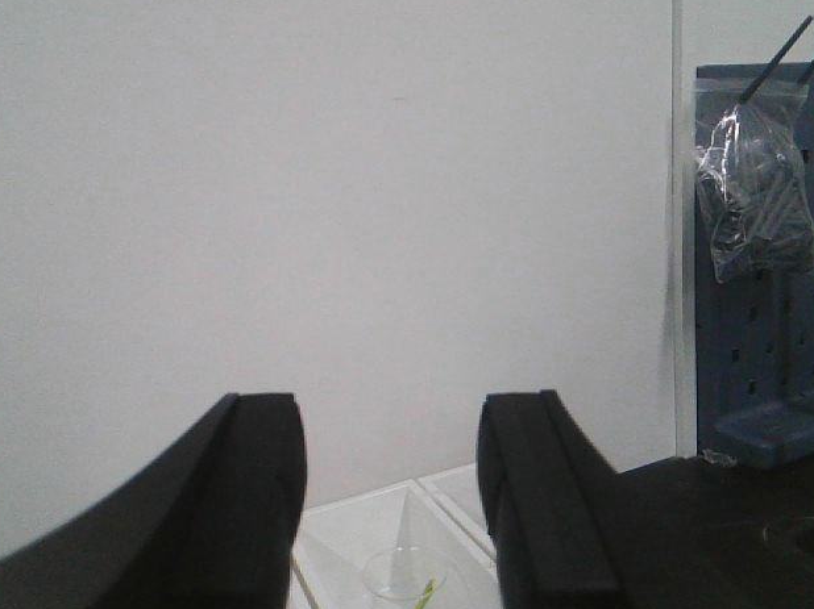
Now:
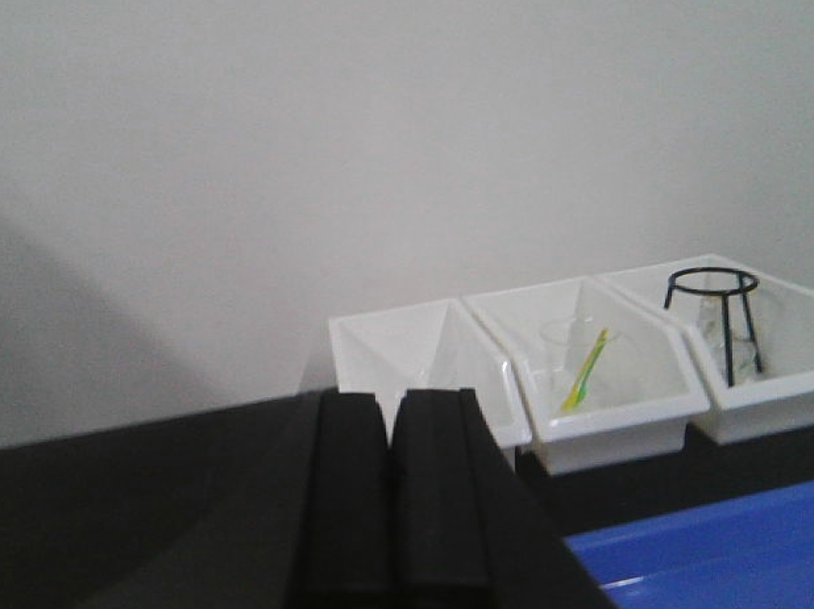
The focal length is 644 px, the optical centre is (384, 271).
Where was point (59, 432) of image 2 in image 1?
out of view
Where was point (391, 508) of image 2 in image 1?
on the gripper
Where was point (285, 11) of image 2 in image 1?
[62, 200]
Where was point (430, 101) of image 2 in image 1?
[236, 295]
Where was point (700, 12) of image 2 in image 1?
[502, 209]
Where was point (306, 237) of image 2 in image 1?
[82, 454]
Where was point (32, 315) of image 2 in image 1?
out of view
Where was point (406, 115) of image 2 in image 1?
[209, 310]
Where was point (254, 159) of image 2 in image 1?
[16, 367]
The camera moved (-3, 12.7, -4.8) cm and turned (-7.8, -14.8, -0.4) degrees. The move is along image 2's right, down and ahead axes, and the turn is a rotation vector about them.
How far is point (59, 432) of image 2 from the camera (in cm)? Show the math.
Match in image 1: out of view, so can't triangulate
Depth ~ 79.4 cm
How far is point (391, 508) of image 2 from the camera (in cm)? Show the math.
Match in image 1: it moves with the camera, so can't triangulate
Depth ~ 8.4 cm
